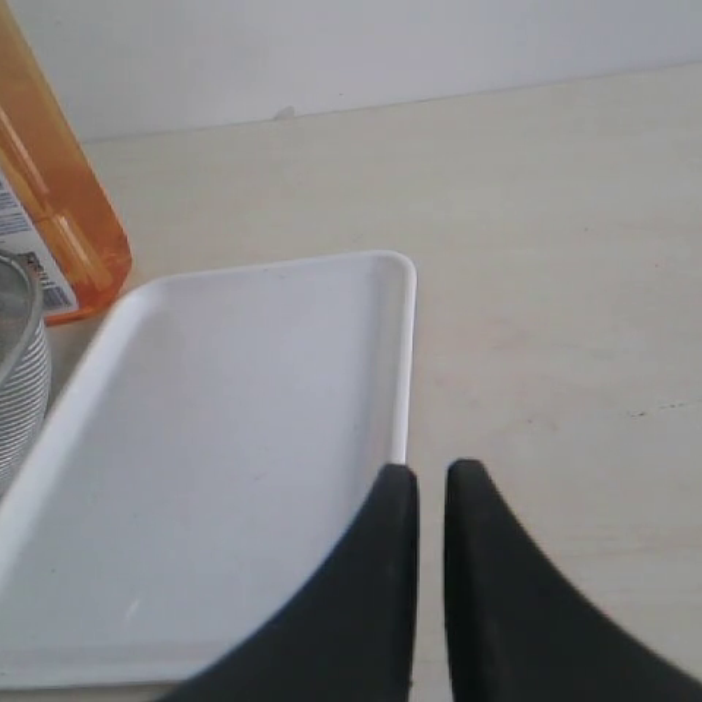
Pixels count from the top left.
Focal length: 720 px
Give me the fingertip distance to the white tray at (201, 484).
Answer: 262 mm.
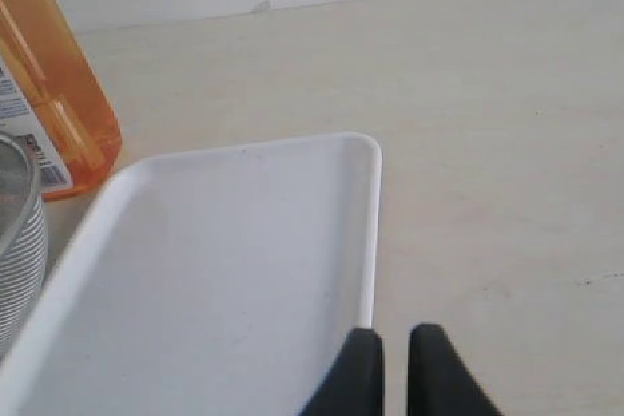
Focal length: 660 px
Give me the fingertip distance to the bottle at (36, 64).
Answer: 394 mm.
